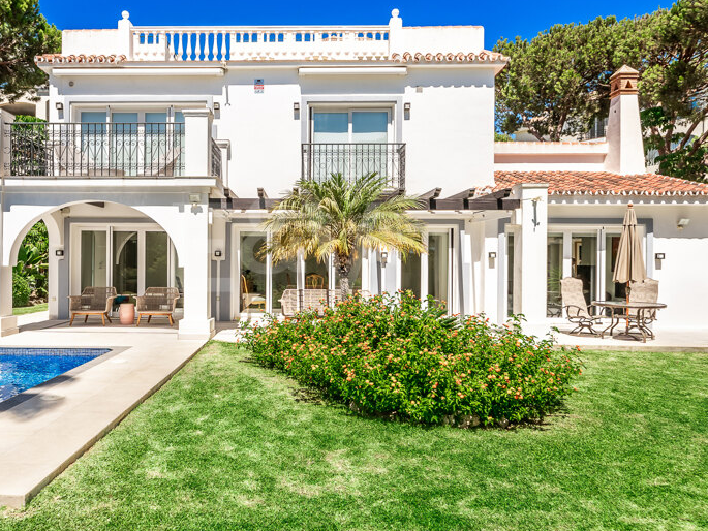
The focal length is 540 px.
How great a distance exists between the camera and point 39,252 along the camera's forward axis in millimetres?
19608

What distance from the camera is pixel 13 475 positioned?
14.6 ft

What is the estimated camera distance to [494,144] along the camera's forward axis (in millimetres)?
16896

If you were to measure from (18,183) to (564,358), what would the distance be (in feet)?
38.0

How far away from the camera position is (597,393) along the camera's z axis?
865 cm

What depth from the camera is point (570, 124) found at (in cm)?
3011

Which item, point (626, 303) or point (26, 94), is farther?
point (26, 94)

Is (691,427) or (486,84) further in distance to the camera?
(486,84)

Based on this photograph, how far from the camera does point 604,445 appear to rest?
635cm

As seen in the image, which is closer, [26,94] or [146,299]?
[146,299]

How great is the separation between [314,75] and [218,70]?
8.84ft

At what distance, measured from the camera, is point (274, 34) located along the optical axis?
15.7 metres

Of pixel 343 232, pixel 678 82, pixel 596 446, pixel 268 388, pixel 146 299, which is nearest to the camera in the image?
pixel 596 446

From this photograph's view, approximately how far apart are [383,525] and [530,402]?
11.0ft

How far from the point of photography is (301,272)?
14.7m

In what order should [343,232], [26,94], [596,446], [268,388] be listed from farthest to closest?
[26,94]
[343,232]
[268,388]
[596,446]

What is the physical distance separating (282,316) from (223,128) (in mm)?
6171

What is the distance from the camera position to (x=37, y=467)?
15.3 feet

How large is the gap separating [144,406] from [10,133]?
859cm

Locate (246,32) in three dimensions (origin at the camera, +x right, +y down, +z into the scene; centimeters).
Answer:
(-324, -691, 1553)

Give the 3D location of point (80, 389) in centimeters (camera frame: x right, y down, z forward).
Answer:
(-390, 176, 737)

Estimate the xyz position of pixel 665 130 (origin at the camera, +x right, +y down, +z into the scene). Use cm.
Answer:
(1309, -583, 2473)

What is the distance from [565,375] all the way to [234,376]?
4.92m
